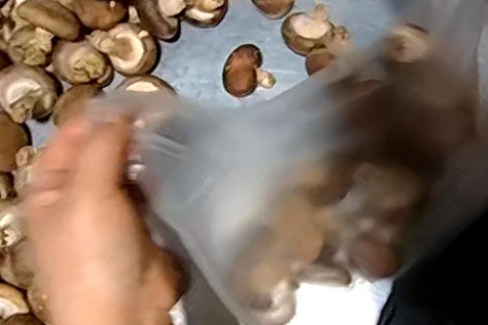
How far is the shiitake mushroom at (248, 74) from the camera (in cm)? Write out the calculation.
Endpoints: (226, 92), (271, 74)
Real size ≈ 4.2 cm
Size in the image = √((271 - 226)² + (92 - 74)²) = 48 px
Focal length ≈ 570 px
Depth = focal length · real size / size in the image = 570 · 4.2 / 48 = 49.9 cm
